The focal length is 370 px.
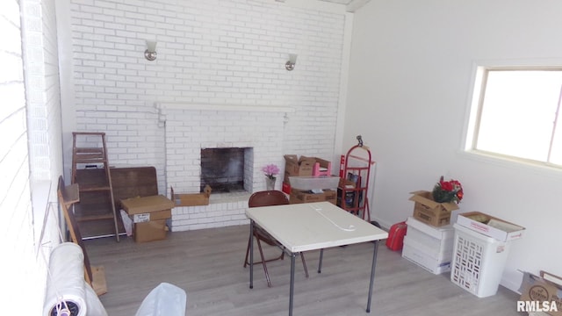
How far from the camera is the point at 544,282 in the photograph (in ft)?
10.7

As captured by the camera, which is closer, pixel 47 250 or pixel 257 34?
pixel 47 250

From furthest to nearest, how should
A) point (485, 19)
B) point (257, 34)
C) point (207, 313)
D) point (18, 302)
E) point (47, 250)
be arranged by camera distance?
point (257, 34), point (485, 19), point (207, 313), point (47, 250), point (18, 302)

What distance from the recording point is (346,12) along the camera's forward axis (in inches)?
223

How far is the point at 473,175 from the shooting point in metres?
3.97

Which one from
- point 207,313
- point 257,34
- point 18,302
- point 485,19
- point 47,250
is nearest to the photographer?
point 18,302

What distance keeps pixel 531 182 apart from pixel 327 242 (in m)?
2.16

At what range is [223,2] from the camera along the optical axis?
484 cm

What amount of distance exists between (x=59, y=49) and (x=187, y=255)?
107 inches

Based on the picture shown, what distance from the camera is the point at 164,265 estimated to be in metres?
3.86

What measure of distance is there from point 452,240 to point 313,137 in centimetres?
260

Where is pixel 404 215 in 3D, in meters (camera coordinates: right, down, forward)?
(1.64, 0.76, 4.90)

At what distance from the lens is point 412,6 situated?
15.3ft

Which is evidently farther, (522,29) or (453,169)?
(453,169)

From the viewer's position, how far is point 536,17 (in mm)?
3391

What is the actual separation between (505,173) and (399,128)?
149 cm

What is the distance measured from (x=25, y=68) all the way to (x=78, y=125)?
3.12 m

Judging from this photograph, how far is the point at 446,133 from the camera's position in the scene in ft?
14.0

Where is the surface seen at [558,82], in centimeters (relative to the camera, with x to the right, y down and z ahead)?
(253, -69, 337)

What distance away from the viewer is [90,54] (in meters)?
4.30

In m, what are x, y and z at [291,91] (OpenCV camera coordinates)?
(0.15, -1.00, 5.54)

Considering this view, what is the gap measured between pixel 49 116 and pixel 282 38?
3.70 metres

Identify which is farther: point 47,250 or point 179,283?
point 179,283
